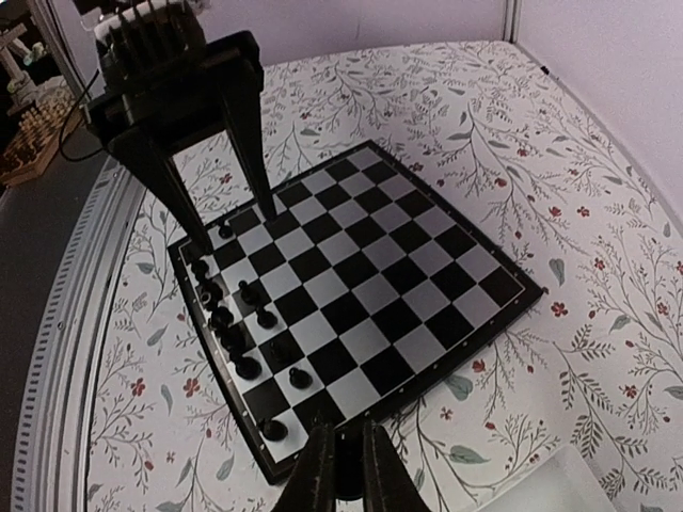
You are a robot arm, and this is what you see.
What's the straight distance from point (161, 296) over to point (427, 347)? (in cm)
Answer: 28.1 cm
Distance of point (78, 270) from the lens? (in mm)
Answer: 404 mm
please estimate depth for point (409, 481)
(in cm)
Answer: 6.4 cm
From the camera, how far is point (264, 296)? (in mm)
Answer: 329 mm
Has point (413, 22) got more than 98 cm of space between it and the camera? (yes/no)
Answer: No
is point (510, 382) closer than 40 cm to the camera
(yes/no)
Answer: Yes
